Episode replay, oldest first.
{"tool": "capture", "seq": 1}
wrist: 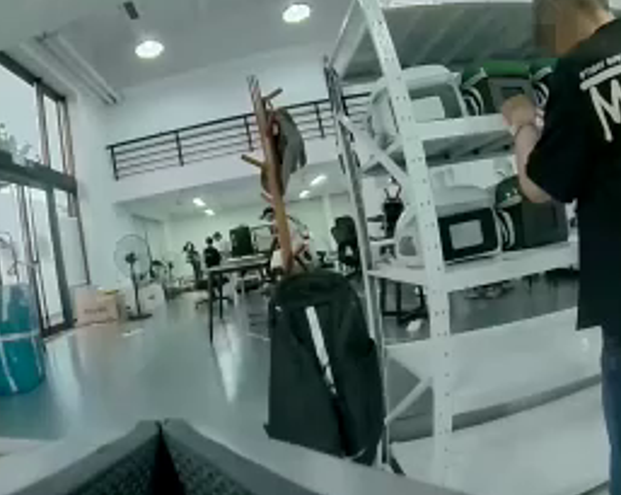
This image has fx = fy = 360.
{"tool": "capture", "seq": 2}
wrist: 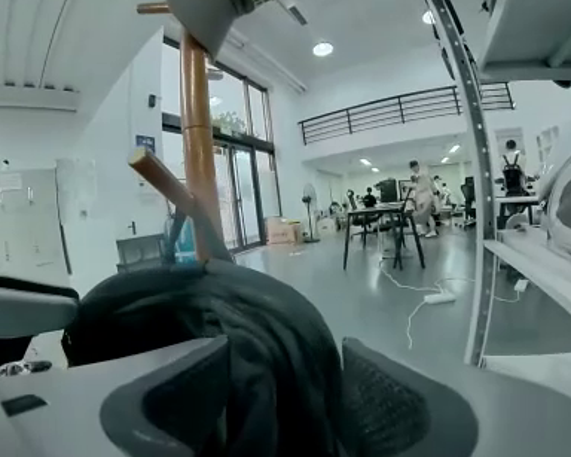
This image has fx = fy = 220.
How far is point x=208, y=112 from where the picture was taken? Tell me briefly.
Close to 0.22 meters.
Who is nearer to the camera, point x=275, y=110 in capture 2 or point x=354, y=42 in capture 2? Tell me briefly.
Should be point x=354, y=42 in capture 2.
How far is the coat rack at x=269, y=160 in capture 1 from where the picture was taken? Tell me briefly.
1.09 meters.
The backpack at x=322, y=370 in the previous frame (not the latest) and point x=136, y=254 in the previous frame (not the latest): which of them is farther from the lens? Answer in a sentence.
Point x=136, y=254 in the previous frame (not the latest) is the farther one.
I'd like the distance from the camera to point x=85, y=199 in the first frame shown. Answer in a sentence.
I'd estimate 4.72 meters.
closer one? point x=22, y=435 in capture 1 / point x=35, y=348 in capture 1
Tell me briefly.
point x=22, y=435 in capture 1
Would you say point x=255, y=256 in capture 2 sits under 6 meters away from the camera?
Yes.
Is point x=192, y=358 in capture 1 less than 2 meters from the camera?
No.
